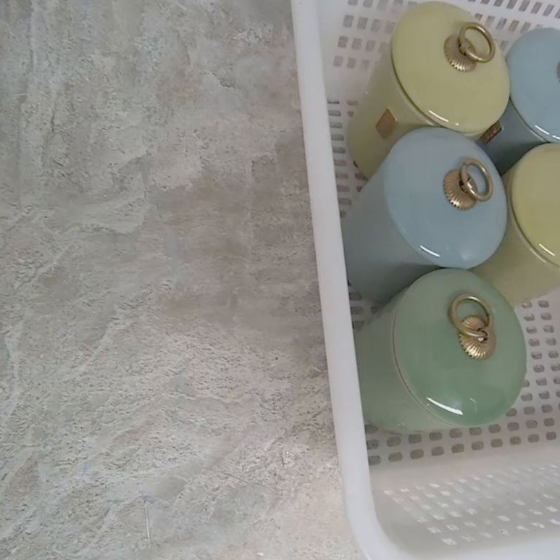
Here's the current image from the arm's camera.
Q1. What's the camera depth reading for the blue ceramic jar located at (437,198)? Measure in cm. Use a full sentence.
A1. The estimated depth of the blue ceramic jar located at (437,198) from the camera is 26.2 cm.

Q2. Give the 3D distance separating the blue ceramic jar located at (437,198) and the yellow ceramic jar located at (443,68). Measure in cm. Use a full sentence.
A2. The yellow ceramic jar located at (443,68) lies at a distance from the blue ceramic jar located at (437,198) of about 7.8 cm.

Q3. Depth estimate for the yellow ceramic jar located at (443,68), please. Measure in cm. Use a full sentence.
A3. The distance from the camera to the yellow ceramic jar located at (443,68) is 28.1 cm.

